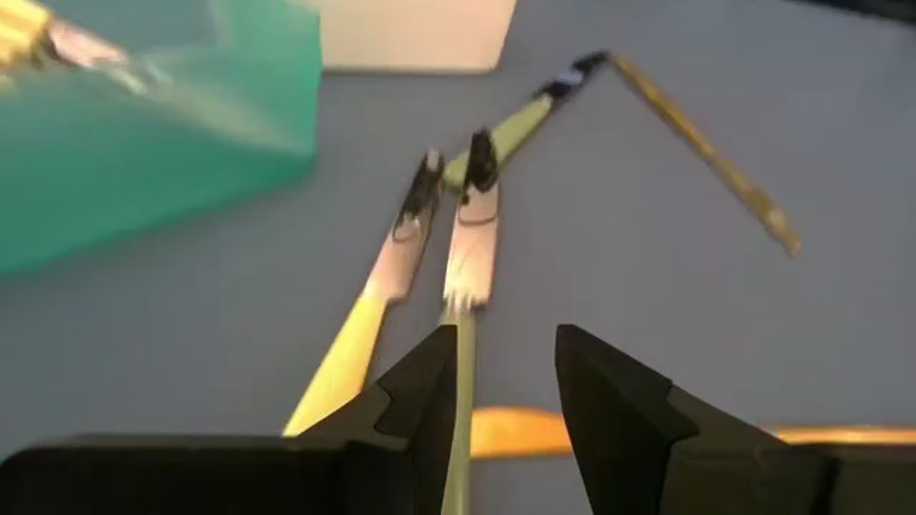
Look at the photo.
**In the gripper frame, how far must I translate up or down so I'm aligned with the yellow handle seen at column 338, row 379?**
0.027 m down

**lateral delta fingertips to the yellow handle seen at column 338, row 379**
0.048 m left

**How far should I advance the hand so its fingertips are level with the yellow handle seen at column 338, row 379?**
0.025 m

